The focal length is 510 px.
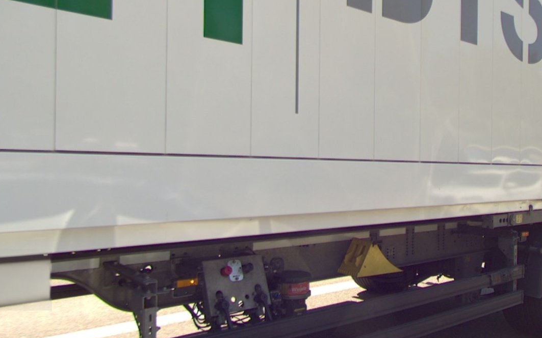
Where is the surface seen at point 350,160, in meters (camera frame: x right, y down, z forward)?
(0.43, -0.04, 2.70)

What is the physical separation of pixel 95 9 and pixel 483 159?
8.68 feet

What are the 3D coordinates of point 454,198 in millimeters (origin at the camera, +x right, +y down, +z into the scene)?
(1194, 184, 3206)

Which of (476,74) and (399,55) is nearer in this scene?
(399,55)

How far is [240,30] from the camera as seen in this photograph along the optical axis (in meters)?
2.28

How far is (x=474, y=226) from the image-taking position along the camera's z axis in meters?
4.32

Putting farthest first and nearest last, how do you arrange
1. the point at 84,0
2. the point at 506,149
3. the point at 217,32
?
the point at 506,149, the point at 217,32, the point at 84,0

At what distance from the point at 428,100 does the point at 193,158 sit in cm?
163

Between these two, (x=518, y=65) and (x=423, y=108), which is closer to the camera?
(x=423, y=108)

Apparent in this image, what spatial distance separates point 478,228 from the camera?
14.4 feet

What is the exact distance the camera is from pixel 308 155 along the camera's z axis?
2517 millimetres

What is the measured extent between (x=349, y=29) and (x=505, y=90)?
5.32 ft

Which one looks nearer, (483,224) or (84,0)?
(84,0)

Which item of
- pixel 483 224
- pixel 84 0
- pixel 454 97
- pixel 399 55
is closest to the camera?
pixel 84 0

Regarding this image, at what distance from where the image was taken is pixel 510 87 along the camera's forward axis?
3.61 m

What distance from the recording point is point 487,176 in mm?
3446

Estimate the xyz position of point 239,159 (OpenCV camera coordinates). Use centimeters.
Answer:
(-14, -4, 231)

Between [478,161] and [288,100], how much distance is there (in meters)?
1.61

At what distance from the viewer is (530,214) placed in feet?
12.6

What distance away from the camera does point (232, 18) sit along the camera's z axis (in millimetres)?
2275

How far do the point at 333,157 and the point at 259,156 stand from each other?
463 millimetres

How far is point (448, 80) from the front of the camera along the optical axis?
320 cm

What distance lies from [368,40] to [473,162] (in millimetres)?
1208
